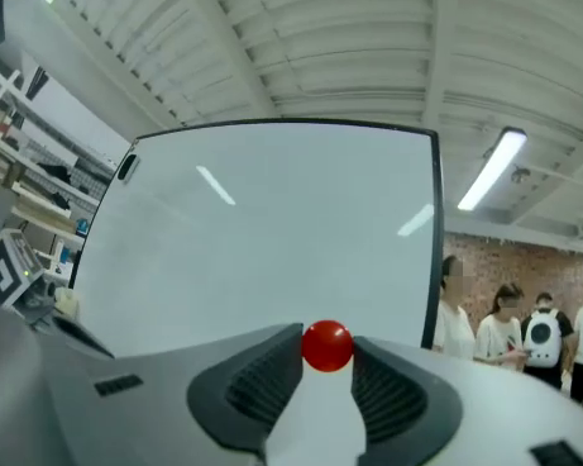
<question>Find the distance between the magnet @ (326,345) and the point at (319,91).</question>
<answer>196 centimetres</answer>
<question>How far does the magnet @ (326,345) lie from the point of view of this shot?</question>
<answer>10 centimetres</answer>
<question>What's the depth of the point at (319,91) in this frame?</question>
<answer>150 centimetres</answer>
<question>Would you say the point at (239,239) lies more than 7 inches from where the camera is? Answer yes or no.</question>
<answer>Yes</answer>
